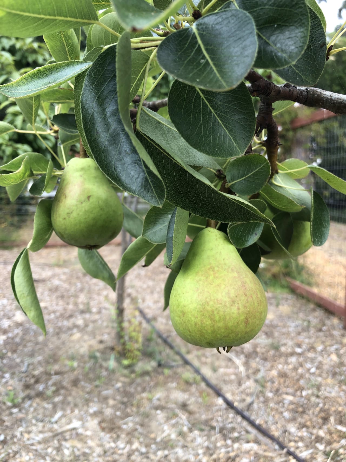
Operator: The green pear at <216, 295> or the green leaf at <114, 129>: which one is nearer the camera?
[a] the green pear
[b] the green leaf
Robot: b
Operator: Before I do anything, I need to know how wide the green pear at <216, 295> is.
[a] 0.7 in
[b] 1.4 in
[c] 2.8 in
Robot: c
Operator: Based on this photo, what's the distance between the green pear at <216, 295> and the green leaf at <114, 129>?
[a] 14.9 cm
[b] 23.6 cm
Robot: a
